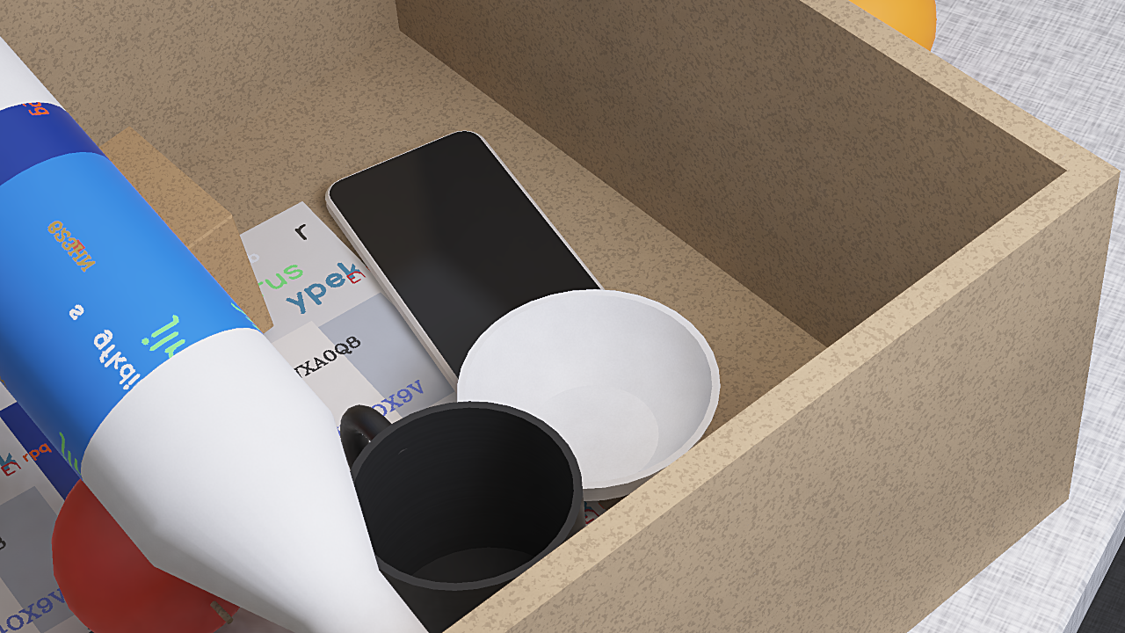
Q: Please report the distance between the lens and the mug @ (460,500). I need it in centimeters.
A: 84.7 centimetres
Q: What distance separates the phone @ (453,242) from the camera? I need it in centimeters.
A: 97.1 centimetres
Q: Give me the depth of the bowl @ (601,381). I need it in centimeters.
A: 91.3 centimetres
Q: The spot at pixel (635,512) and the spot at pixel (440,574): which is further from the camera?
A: The spot at pixel (440,574)
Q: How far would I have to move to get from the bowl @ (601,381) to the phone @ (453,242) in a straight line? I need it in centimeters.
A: 10.1 centimetres
